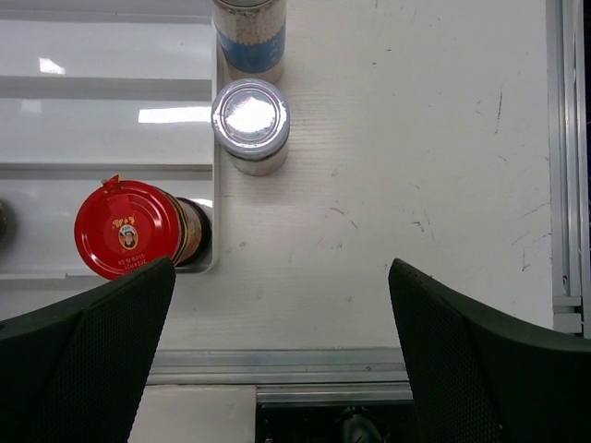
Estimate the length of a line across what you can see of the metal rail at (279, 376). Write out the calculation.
Real span ≈ 5.4 cm
Edges: (279, 350), (280, 404)
Span in pixels = √((280 − 279)² + (404 − 350)²) = 54 px
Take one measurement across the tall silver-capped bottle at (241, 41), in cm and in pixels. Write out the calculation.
Real span ≈ 5.8 cm
Edges: (217, 41), (284, 41)
Span in pixels = 284 − 217 = 67 px
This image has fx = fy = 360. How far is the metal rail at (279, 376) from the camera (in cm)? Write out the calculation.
Distance = focal length × real span ÷ span in pixels = 360 × 5.4 ÷ 54 = 36.0 cm
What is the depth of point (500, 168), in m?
0.381
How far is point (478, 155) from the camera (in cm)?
38.1
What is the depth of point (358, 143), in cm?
37.6
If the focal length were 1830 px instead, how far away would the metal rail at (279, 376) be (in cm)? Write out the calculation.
Distance = focal length × real span ÷ span in pixels = 1830 × 5.4 ÷ 54 = 183.0 cm
